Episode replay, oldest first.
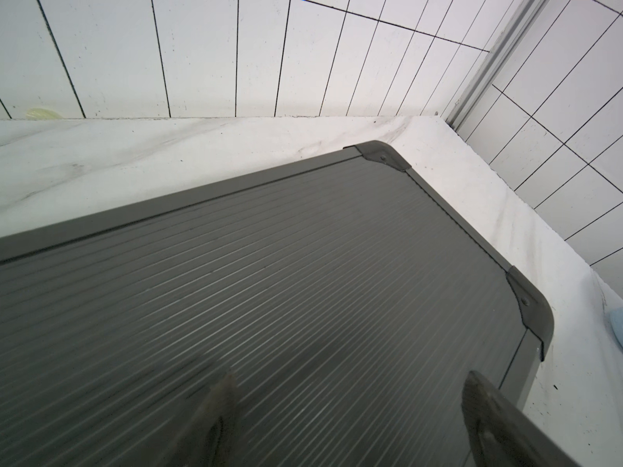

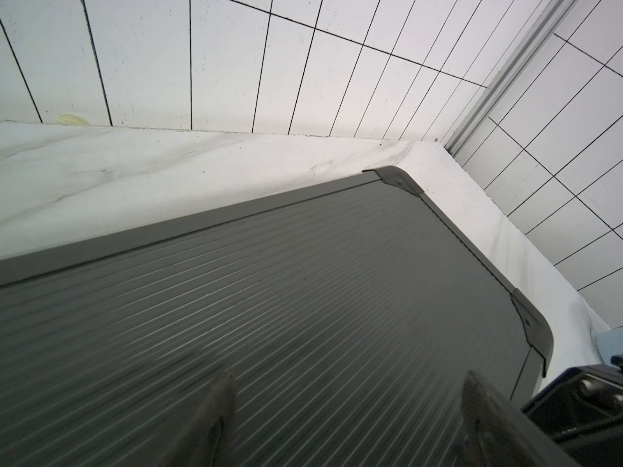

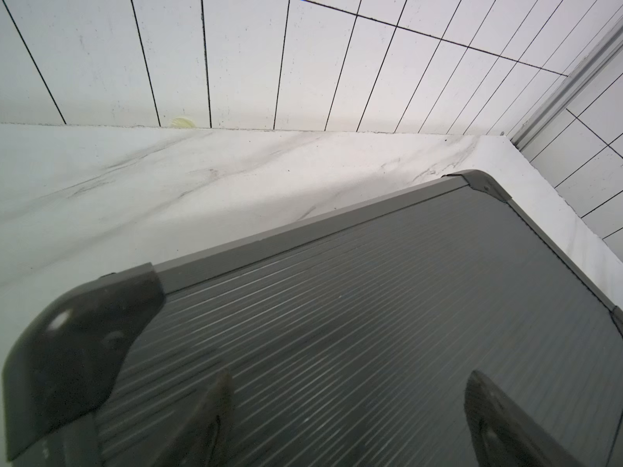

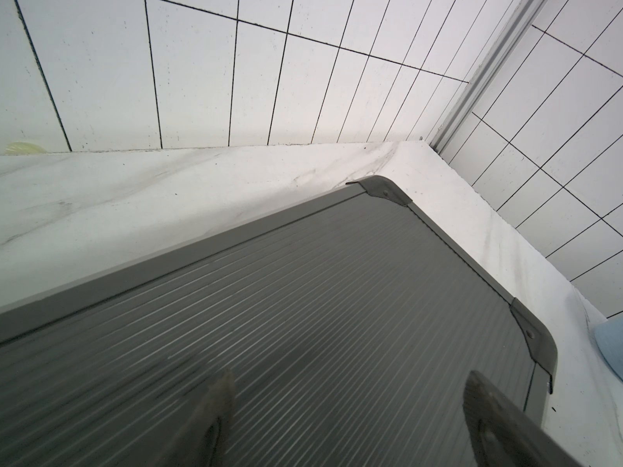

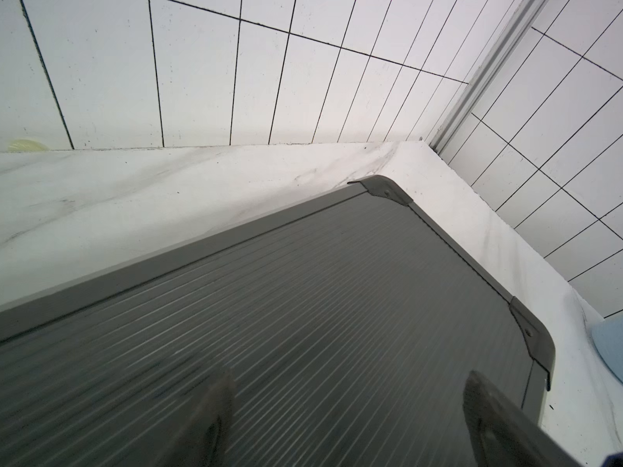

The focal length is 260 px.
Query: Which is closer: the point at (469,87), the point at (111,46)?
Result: point at (111,46)
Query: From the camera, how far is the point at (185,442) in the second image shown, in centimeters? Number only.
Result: 7.3
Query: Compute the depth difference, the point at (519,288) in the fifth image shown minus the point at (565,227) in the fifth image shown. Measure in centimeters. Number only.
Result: -9.8
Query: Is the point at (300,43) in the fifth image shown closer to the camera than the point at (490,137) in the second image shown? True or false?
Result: true
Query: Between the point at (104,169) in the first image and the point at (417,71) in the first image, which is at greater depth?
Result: point at (417,71) in the first image
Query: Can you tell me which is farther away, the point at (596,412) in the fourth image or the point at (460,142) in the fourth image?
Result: point at (460,142) in the fourth image
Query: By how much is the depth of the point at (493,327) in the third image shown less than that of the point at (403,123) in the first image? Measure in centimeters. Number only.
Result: 33.9
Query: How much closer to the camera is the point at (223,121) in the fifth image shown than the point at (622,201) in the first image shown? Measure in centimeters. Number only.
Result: 5.1
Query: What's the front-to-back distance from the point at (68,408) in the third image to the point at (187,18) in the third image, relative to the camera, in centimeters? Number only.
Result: 15.6
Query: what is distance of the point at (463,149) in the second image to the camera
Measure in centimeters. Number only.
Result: 61.9
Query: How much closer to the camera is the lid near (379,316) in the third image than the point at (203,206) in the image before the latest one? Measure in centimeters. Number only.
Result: 14.8
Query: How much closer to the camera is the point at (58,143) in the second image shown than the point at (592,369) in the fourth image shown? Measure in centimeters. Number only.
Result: 4.4
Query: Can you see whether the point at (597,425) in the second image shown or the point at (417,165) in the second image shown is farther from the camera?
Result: point at (417,165) in the second image shown
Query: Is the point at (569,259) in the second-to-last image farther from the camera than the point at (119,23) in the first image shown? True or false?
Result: true
